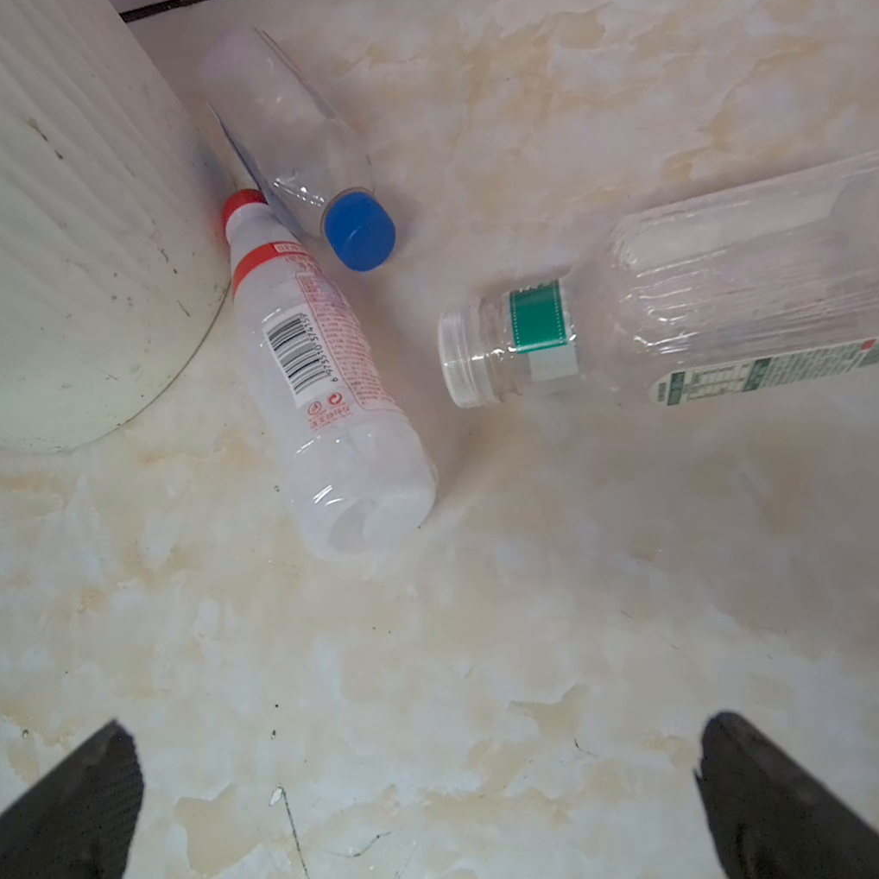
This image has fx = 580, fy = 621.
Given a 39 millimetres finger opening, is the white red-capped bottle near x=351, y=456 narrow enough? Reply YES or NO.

NO.

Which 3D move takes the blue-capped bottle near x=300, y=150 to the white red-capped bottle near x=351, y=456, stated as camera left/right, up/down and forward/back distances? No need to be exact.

Right by 34 millimetres; down by 135 millimetres; back by 78 millimetres.

